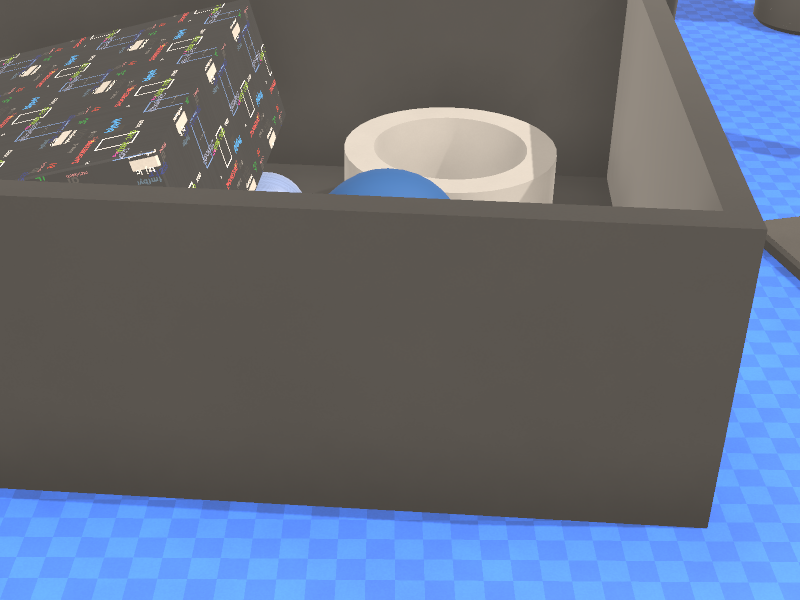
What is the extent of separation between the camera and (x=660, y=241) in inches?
14.02

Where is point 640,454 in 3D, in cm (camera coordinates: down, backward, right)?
(5.3, -39.8, 8.3)

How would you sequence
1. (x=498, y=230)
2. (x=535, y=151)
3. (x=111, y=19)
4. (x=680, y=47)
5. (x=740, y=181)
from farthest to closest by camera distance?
(x=111, y=19), (x=535, y=151), (x=680, y=47), (x=740, y=181), (x=498, y=230)

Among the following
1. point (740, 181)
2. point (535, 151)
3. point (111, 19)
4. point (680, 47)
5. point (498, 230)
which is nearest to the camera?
point (498, 230)

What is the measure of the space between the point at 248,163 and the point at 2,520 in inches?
8.03

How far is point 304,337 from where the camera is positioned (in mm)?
383

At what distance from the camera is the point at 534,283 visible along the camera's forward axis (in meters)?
0.37

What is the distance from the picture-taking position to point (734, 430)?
1.519ft

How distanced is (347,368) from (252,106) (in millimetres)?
218

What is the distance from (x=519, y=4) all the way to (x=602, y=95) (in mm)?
69

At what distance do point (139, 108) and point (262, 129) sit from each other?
10.5 cm

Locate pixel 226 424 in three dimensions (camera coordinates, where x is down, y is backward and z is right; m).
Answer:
(0.043, -0.404, -0.060)

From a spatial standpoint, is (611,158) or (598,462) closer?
(598,462)

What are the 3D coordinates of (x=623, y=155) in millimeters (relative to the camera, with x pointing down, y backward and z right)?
(-74, -595, 115)

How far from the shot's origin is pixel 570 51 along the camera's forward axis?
62.3 cm

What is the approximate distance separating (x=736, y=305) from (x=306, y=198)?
140mm

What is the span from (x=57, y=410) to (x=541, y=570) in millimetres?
177

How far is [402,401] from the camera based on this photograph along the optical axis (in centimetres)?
39.4

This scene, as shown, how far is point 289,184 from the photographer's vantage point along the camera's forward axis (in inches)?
22.13

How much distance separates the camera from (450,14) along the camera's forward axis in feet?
2.02

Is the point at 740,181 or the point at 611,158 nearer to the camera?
the point at 740,181

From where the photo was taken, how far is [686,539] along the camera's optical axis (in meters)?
0.41
